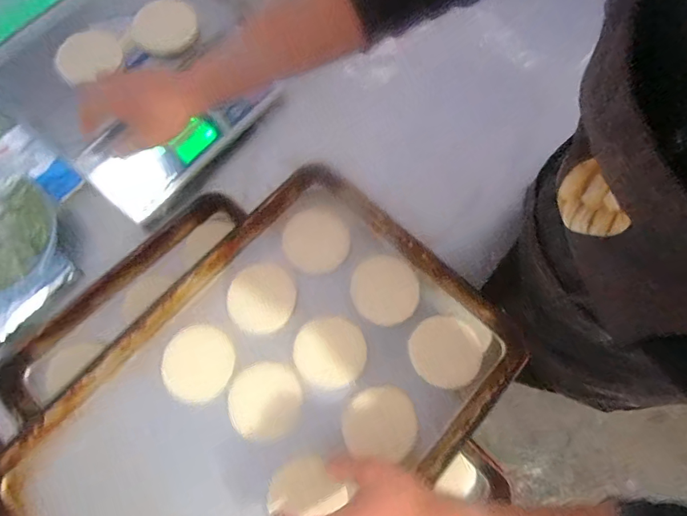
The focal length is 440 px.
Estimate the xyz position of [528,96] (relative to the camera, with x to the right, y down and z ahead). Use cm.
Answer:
(34.2, -29.9, 81.3)

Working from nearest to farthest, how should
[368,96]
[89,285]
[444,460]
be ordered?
[444,460], [89,285], [368,96]

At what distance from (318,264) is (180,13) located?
1.469 feet

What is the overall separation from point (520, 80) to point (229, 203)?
572 mm

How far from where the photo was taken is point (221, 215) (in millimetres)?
730

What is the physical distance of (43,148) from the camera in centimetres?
66.0

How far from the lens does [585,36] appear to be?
2.543 feet

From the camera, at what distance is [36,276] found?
0.63 meters

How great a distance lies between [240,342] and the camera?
59.1 centimetres

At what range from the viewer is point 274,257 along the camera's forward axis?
608 millimetres

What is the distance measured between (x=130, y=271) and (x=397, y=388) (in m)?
0.44

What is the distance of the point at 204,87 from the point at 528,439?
4.541 feet

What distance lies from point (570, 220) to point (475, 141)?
510 mm

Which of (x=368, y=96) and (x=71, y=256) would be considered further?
(x=368, y=96)

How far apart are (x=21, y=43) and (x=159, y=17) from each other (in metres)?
0.20

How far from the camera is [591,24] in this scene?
2.507ft

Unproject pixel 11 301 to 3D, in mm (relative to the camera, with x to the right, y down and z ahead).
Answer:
(-467, 61, 617)

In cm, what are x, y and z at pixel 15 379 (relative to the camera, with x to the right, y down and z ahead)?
(-45.8, 16.9, 61.3)

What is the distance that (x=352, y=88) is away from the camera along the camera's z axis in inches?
30.33

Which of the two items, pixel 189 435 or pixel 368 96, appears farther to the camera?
pixel 368 96

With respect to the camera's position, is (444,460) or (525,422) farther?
(525,422)

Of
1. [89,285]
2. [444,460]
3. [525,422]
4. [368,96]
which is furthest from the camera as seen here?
[525,422]

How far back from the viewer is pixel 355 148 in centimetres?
81.4
